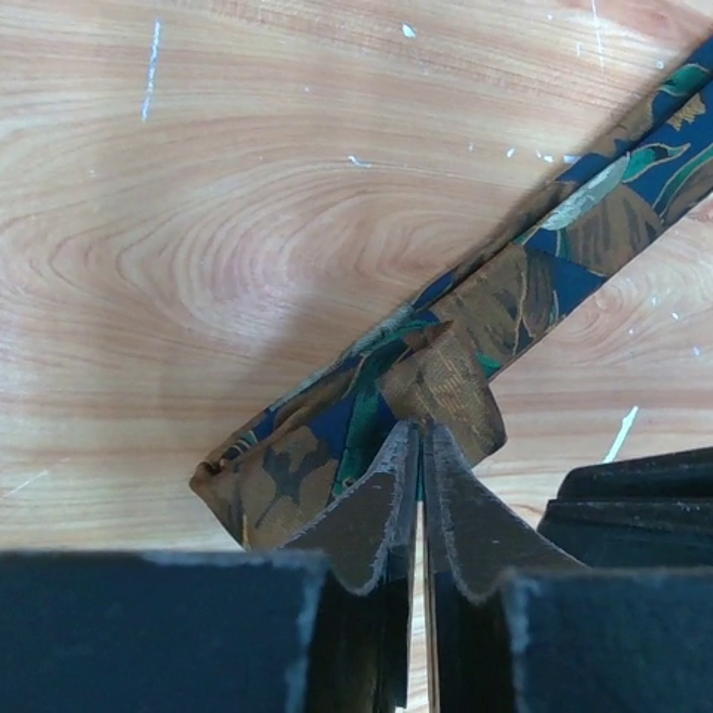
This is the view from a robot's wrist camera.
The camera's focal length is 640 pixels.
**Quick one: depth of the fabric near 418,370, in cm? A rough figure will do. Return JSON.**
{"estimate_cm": 15}

